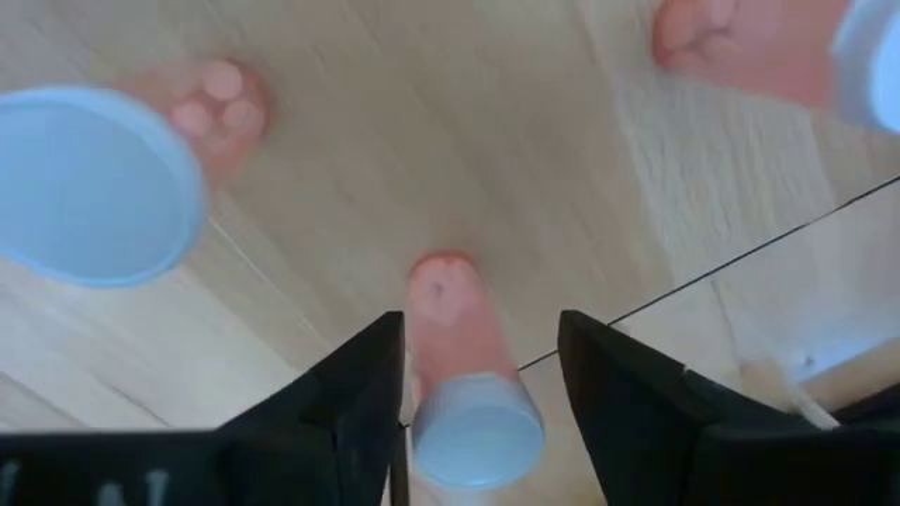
(1) To find the white cap at pixel x=101, y=173 in a copy of this photo flipped top-to-bottom, should you look on the left or right?
Solution: left
(2) In a horizontally mirrored copy of this shot, the pink bottle at pixel x=807, y=51 sits on which side of the white cap at pixel x=101, y=173, right or left?
Solution: left
